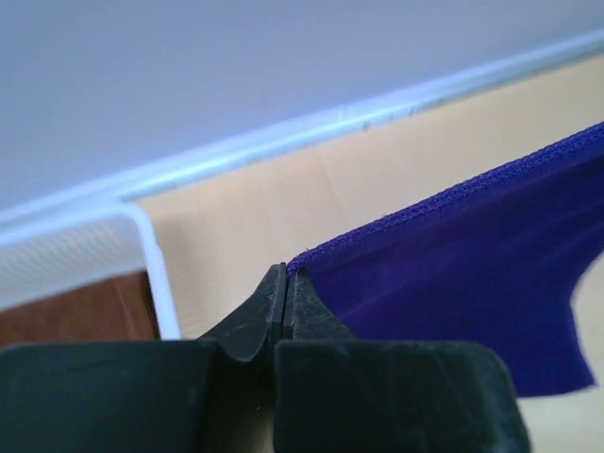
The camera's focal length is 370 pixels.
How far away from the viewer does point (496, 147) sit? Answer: About 52.4 cm from the camera.
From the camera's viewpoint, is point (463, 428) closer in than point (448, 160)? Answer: Yep.
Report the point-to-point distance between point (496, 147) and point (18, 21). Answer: Around 55.0 cm.
